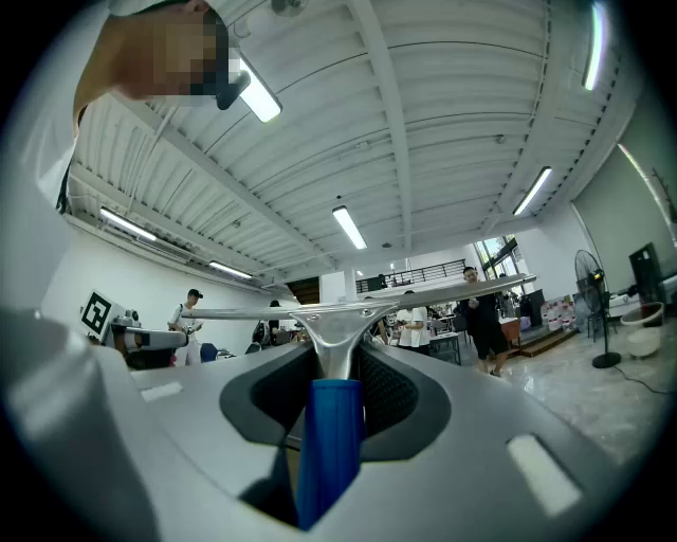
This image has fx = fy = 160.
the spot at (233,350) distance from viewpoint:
4.17 m.
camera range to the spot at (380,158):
1.62 m.
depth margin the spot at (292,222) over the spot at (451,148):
1.25 m.
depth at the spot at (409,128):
1.26 m.
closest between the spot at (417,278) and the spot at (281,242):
The spot at (281,242).
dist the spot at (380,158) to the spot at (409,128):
0.46 m.
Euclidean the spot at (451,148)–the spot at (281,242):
3.27 m.
